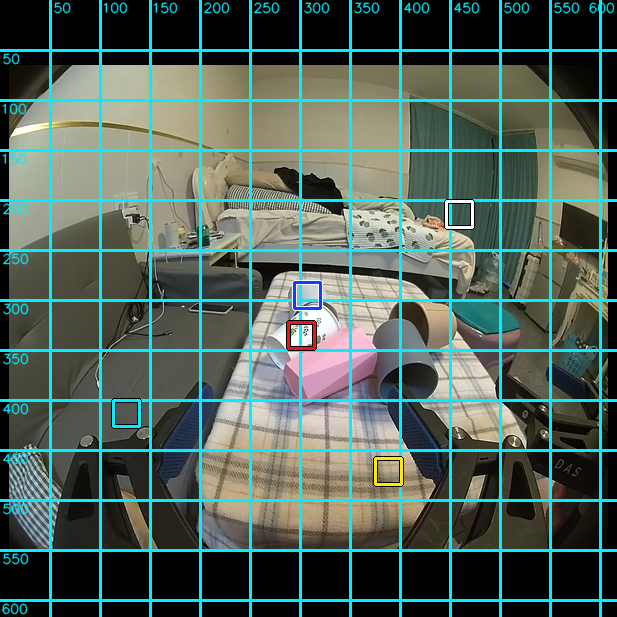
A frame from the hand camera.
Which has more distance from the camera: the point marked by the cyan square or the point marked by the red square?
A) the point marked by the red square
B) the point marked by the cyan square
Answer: B
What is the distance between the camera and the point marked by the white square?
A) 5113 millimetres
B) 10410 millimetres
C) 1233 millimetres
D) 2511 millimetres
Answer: D
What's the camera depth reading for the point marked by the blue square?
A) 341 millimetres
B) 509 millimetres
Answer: A
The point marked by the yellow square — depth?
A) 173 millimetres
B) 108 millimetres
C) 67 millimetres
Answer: A
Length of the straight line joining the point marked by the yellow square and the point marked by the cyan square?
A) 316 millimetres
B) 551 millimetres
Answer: B
